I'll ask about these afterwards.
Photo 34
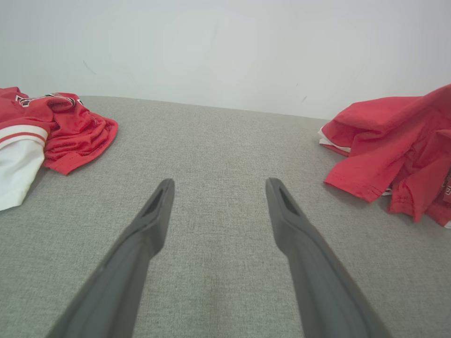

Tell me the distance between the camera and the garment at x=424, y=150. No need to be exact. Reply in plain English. Looking through the camera, the garment at x=424, y=150 is about 0.26 m away.
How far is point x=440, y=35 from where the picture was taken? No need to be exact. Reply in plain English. From the viewpoint of this photo, point x=440, y=35 is 0.61 m away.
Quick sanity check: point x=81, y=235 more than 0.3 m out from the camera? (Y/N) N
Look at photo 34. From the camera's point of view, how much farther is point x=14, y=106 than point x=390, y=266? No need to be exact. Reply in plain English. Compared with point x=390, y=266, point x=14, y=106 is farther from the lens by 0.05 m.
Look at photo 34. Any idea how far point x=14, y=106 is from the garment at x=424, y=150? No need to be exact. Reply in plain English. Going straight from point x=14, y=106 to the garment at x=424, y=150 covers 0.50 m.
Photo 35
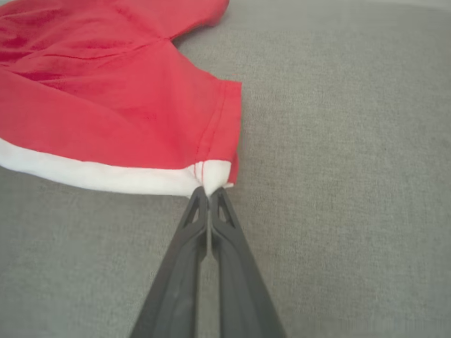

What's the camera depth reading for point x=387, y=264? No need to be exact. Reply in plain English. Point x=387, y=264 appears at a camera distance of 0.17 m.
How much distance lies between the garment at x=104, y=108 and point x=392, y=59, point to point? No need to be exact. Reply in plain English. As the crow flies, the garment at x=104, y=108 to point x=392, y=59 is 0.31 m.
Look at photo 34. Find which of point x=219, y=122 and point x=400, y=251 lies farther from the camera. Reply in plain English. Ranking point x=219, y=122 and point x=400, y=251 by depth, the farther comes out as point x=219, y=122.
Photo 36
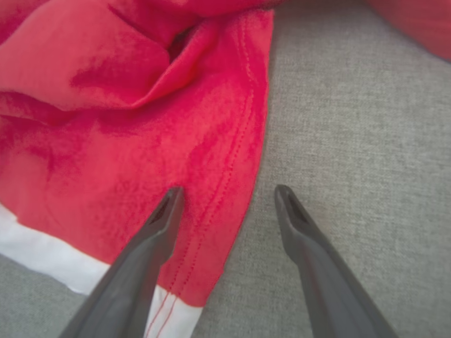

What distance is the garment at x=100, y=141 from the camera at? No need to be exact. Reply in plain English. The camera depth at the garment at x=100, y=141 is 0.13 m.
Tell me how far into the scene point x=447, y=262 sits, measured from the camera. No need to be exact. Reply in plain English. Judging by eye, point x=447, y=262 is 0.08 m from the camera.
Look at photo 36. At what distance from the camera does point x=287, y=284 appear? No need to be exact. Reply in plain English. In camera coordinates, point x=287, y=284 has a depth of 0.09 m.
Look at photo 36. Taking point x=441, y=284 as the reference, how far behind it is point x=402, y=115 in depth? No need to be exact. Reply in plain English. Along the optical axis, point x=402, y=115 is offset behind point x=441, y=284 by 0.02 m.
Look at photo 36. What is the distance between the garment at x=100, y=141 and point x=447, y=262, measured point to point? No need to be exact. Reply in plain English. The Euclidean distance from the garment at x=100, y=141 to point x=447, y=262 measures 0.17 m.
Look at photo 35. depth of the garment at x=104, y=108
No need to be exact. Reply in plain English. The camera depth at the garment at x=104, y=108 is 0.21 m.
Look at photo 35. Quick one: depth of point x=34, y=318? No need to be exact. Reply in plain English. The camera is separated from point x=34, y=318 by 0.16 m.
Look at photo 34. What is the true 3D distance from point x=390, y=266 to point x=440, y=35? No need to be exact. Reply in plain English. The Euclidean distance from point x=390, y=266 to point x=440, y=35 measures 0.73 m.
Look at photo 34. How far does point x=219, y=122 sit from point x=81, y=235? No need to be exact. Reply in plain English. The segment joining point x=81, y=235 and point x=219, y=122 has a length of 0.29 m.
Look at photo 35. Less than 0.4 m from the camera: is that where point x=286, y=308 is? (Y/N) Y
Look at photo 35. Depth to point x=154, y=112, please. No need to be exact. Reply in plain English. The range from the camera to point x=154, y=112 is 0.21 m.
